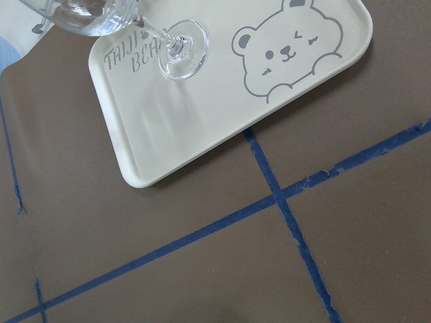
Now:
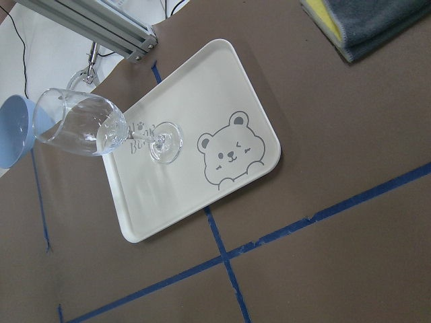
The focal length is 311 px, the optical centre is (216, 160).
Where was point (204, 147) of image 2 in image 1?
[243, 46]
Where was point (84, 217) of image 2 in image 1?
[68, 163]
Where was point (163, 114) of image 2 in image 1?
[179, 12]
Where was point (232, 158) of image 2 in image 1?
[288, 55]
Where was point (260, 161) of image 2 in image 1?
[336, 52]
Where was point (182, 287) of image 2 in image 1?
[213, 244]
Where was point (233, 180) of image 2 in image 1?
[290, 85]
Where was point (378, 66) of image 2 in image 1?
out of view
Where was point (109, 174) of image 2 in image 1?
[102, 101]
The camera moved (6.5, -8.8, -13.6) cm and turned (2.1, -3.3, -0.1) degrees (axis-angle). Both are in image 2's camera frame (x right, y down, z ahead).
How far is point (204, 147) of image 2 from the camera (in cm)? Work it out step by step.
In image 1: (243, 46)
Lens distortion: small
With the camera's turn undone = (243, 46) rotated by (-2.1, 3.3, 0.1) degrees = (261, 58)
Disparity in y = 58 - 147 = -89 px
Pixels from centre = 58 - 160 = -102 px
Depth = (focal length * move down - pixels from centre * move ahead) / disparity = (311 * (-8.8) - (-102) * (-13.6)) / (-89) = (-2736.8 - 1387.2) / (-89) = -4124 / (-89) = 46.3 cm
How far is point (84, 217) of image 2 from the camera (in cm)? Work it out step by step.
In image 1: (68, 163)
Lens distortion: small
With the camera's turn undone = (68, 163) rotated by (-2.1, 3.3, 0.1) degrees = (89, 174)
Disparity in y = 174 - 217 = -43 px
Pixels from centre = 174 - 160 = 14 px
Depth = (focal length * move down - pixels from centre * move ahead) / disparity = (311 * (-8.8) - 14 * (-13.6)) / (-43) = (-2736.8 - (-190.4)) / (-43) = -2546.4 / (-43) = 59.2 cm
